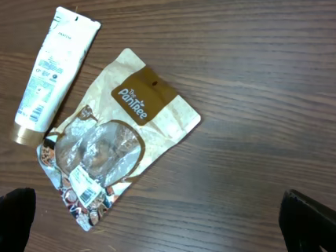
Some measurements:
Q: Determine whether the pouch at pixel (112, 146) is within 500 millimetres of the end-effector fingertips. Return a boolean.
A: True
